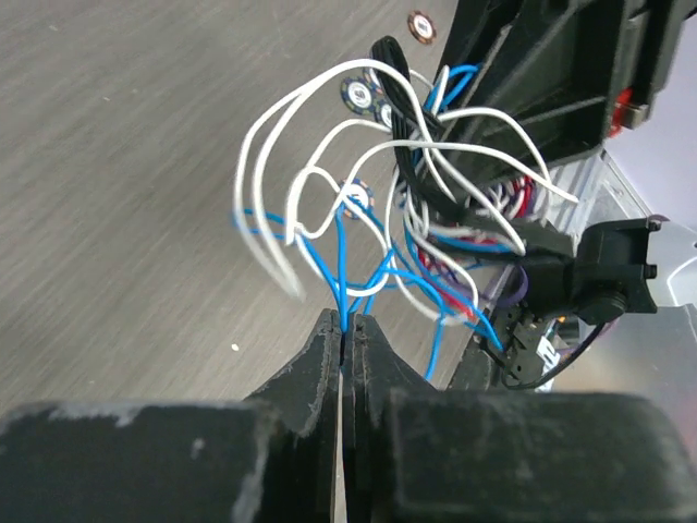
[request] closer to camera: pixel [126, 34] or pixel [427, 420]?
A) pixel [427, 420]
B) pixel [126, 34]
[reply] A) pixel [427, 420]
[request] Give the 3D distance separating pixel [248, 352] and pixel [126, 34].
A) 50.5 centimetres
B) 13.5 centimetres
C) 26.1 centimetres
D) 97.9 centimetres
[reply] C) 26.1 centimetres
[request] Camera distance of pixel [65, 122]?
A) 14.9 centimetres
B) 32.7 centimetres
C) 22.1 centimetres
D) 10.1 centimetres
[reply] B) 32.7 centimetres
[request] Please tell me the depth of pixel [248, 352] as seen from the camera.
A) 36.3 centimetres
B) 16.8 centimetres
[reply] A) 36.3 centimetres
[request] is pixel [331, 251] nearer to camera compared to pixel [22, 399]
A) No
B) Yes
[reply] A) No
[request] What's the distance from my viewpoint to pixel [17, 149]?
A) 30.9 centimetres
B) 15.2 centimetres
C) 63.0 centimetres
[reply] A) 30.9 centimetres
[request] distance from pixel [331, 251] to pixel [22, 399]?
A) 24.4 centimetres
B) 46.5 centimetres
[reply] A) 24.4 centimetres
